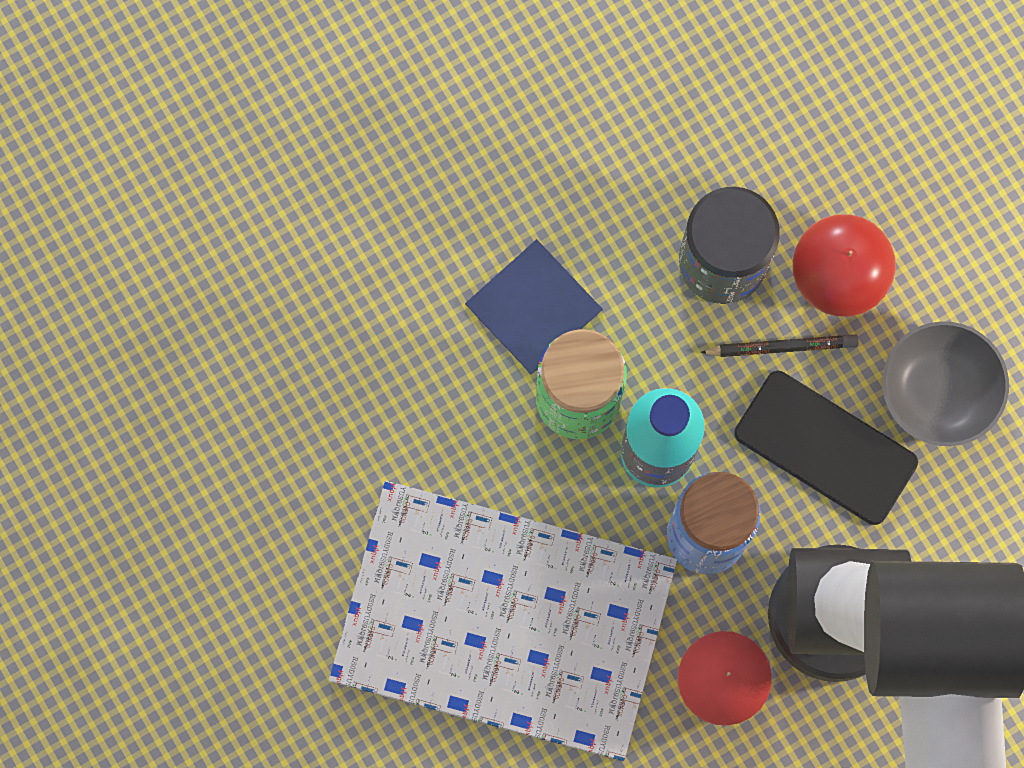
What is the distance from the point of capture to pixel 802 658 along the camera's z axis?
2.373m

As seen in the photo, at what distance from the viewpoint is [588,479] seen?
243.3 centimetres

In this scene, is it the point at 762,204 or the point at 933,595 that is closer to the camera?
the point at 933,595

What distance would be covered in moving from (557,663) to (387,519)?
0.180m

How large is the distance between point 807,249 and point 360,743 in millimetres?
536

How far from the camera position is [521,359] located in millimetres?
2446

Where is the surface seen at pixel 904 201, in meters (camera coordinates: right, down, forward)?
(0.326, -0.152, 2.477)

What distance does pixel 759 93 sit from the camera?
2.492 metres

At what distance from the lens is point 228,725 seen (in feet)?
7.860

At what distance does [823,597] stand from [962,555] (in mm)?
252

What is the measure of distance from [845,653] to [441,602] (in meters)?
0.331

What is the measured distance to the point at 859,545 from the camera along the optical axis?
242.5 centimetres

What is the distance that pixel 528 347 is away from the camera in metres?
2.448

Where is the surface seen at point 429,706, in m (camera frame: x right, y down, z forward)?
(-0.066, 0.258, 2.384)

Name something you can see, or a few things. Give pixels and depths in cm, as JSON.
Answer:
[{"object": "phone", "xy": [826, 447], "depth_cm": 243.1}, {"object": "jar", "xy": [580, 384], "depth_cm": 231.6}]

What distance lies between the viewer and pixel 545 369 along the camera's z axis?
231.8 centimetres
